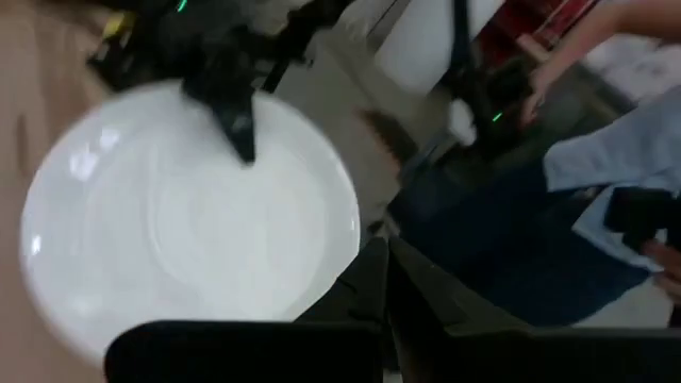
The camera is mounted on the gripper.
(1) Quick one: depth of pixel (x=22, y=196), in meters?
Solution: It's roughly 0.311 m from the lens.
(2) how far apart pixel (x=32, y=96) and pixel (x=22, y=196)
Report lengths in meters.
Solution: Just about 0.139 m.
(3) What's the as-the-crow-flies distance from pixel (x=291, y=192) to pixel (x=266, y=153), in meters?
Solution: About 0.037 m apart.
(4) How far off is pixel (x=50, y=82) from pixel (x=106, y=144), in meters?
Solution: Just about 0.275 m.
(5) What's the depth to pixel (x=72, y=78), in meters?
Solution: Maybe 0.422 m.
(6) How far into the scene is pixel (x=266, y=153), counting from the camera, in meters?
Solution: 0.275 m.
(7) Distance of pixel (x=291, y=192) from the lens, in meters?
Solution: Estimated at 0.274 m.
